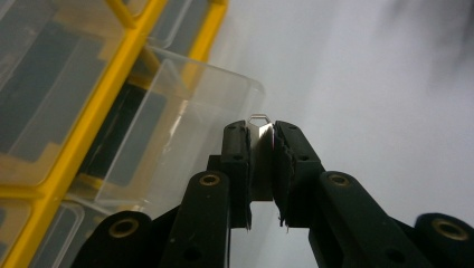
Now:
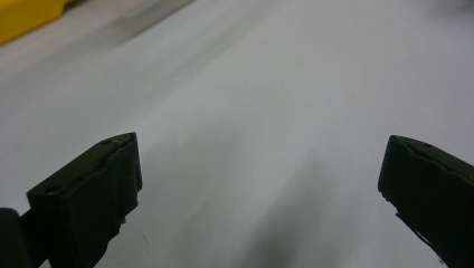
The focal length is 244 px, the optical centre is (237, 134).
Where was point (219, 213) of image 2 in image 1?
out of view
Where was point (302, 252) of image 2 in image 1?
out of view
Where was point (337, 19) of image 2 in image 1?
[354, 123]
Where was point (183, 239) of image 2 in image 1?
out of view
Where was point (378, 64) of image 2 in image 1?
[398, 166]
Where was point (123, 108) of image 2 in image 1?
out of view
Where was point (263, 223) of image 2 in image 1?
out of view
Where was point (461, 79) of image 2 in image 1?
[467, 158]
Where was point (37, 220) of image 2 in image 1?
on the gripper
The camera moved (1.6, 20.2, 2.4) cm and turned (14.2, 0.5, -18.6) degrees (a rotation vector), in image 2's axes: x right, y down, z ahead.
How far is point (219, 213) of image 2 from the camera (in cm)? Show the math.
Match in image 1: out of view, so can't triangulate
Estimated depth ≈ 13.2 cm
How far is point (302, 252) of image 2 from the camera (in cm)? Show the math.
Match in image 1: out of view, so can't triangulate
Estimated depth ≈ 12.6 cm
